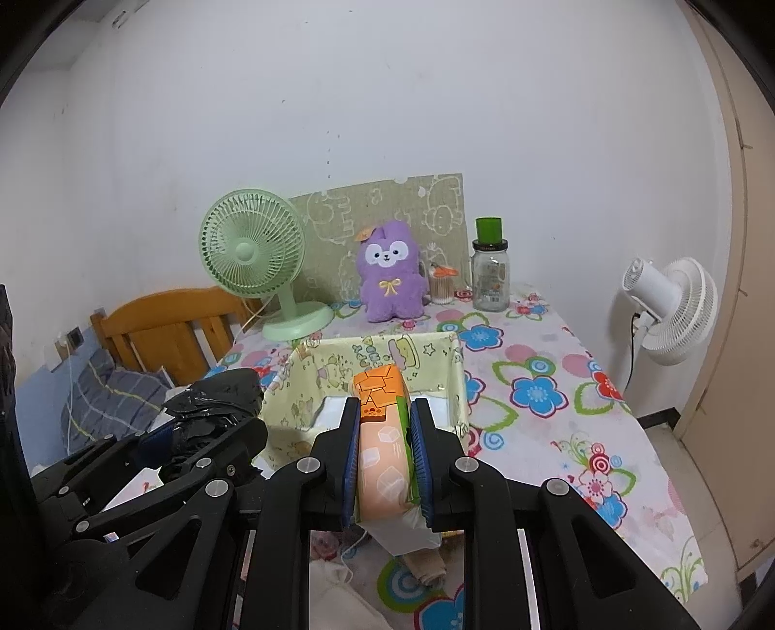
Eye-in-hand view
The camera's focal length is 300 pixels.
which one closer to camera, the purple plush bunny or the box seen at (321, 368)? Answer in JSON.
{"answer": "box"}

narrower than 9 centimetres, the purple plush bunny? Answer in JSON.
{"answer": false}

